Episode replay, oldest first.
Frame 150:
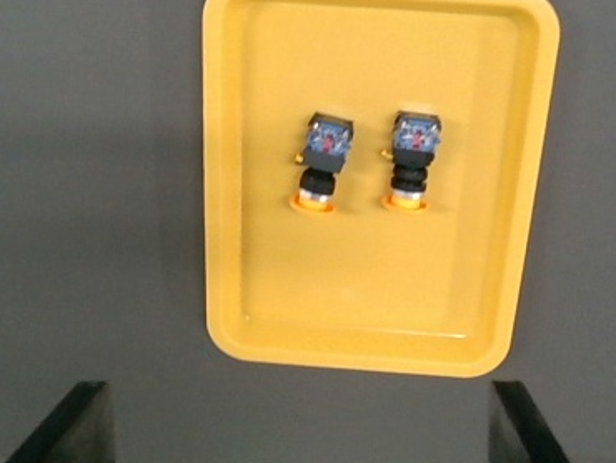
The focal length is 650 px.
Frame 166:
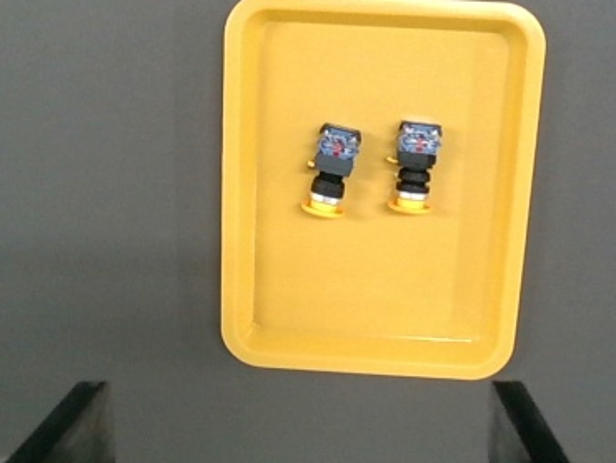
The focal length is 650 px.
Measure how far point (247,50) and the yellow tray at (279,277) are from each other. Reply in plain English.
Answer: Somewhere around 20.9 cm.
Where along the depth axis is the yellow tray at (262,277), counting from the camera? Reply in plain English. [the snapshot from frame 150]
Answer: 58.6 cm.
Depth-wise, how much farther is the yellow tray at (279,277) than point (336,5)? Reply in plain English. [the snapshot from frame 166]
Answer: Something like 9.6 cm.
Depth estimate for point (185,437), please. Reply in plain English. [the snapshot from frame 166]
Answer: Roughly 66.7 cm.
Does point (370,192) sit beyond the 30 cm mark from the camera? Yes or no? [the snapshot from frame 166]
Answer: yes
